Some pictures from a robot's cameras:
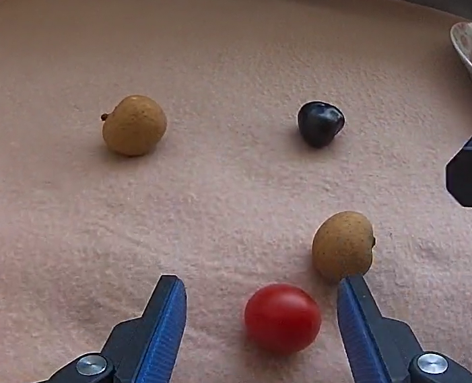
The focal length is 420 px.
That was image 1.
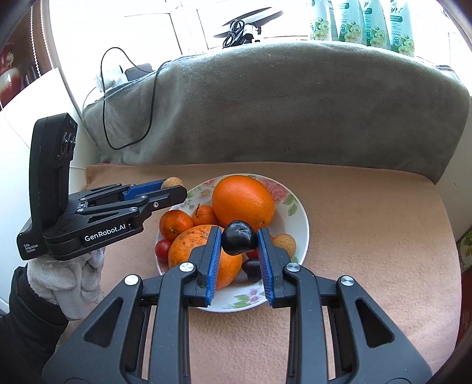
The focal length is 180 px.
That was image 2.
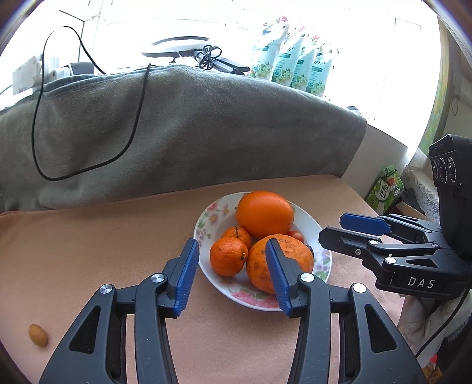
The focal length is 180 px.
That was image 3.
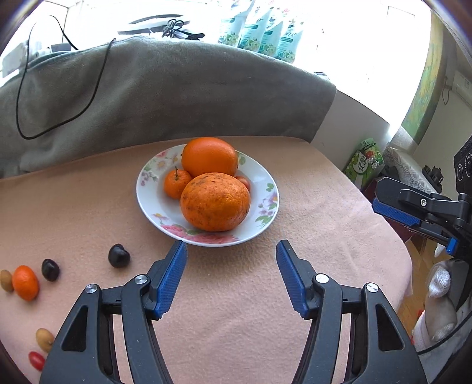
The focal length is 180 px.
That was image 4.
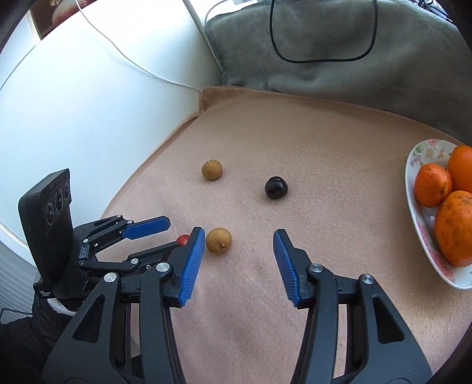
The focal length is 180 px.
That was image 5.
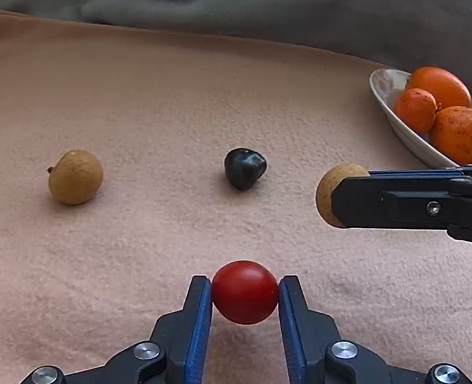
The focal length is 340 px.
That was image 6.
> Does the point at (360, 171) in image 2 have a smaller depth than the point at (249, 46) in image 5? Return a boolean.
True
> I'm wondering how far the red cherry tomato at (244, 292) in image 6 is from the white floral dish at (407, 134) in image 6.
Around 8.4 inches
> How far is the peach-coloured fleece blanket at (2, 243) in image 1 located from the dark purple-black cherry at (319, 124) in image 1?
Around 6.3 inches
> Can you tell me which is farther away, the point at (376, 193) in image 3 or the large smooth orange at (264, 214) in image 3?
The point at (376, 193) in image 3
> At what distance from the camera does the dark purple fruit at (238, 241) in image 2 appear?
Around 4.4 inches
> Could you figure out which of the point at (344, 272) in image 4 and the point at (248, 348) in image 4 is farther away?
The point at (344, 272) in image 4
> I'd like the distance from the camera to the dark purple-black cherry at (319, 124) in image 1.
Around 8.2 inches
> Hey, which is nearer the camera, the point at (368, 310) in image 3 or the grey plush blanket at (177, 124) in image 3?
The point at (368, 310) in image 3
